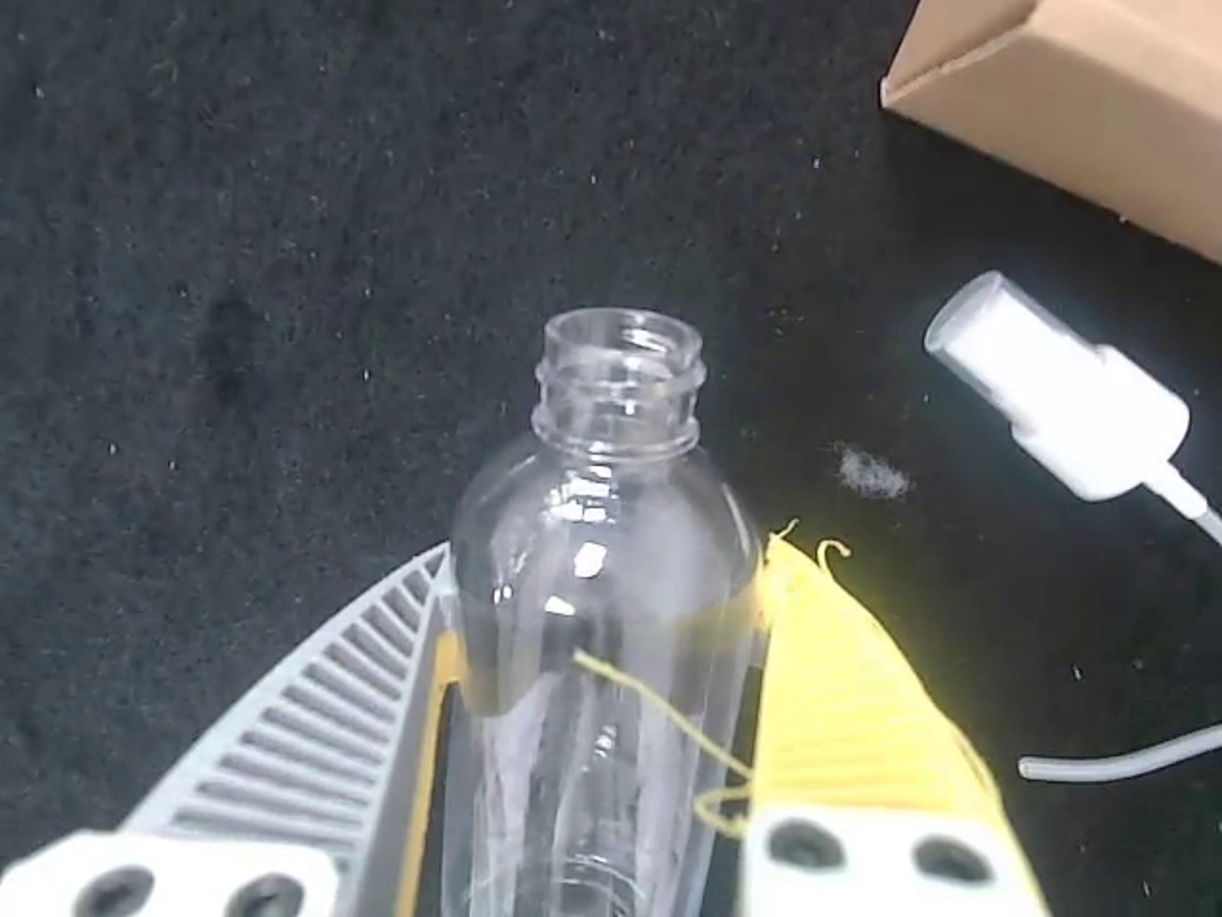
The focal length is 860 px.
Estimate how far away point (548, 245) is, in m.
0.158
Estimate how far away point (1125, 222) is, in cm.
15.7
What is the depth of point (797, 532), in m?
0.167
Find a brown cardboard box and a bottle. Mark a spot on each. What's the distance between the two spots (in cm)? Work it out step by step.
Brown cardboard box: at (1093, 94), depth ≈ 11.2 cm
Bottle: at (604, 543), depth ≈ 11.0 cm
Offset across the image ≈ 8.5 cm
Depth offset = 11.2 - 11.0 = 0.2 cm
Distance = √(offset across the image² + depth offset²) = √(8.5² + 0.2²) = 8.5 cm
